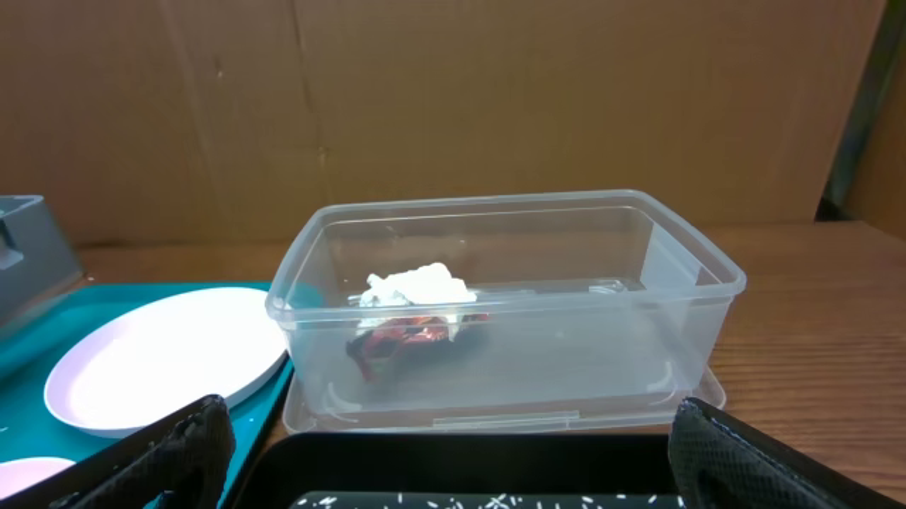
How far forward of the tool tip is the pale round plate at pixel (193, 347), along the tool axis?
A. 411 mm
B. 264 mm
B
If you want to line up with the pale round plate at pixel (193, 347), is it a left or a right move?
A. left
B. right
A
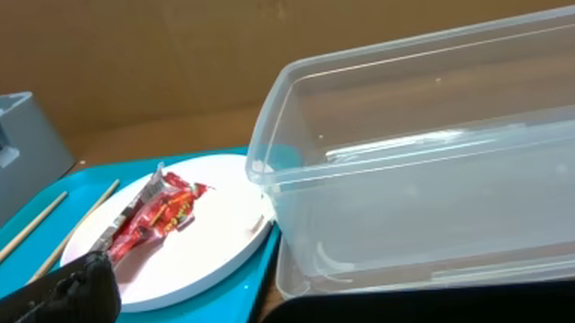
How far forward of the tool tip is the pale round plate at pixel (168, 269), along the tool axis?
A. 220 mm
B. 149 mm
A
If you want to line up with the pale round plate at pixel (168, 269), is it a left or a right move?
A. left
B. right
A
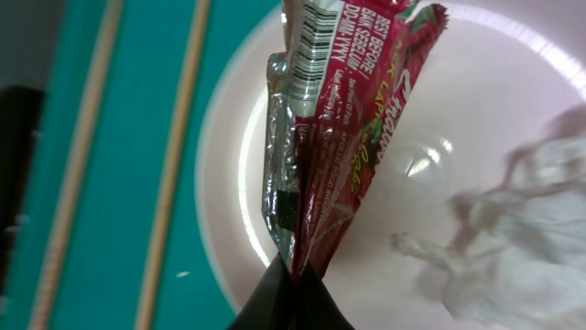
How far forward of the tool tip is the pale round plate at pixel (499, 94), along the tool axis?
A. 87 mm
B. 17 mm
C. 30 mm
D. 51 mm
D
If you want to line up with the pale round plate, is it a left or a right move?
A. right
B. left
A
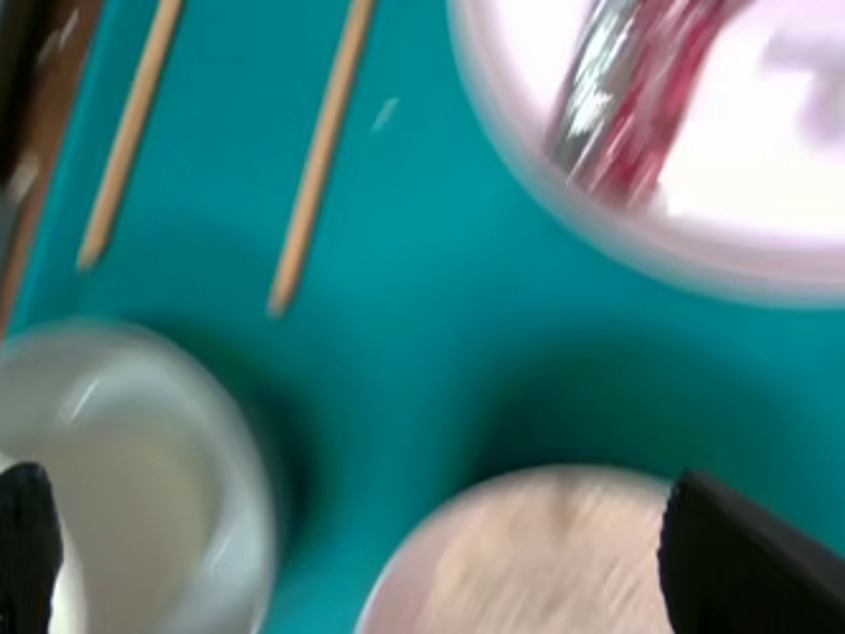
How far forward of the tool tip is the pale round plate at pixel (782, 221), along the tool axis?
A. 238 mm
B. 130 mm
B
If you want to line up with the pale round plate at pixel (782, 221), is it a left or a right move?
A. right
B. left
A
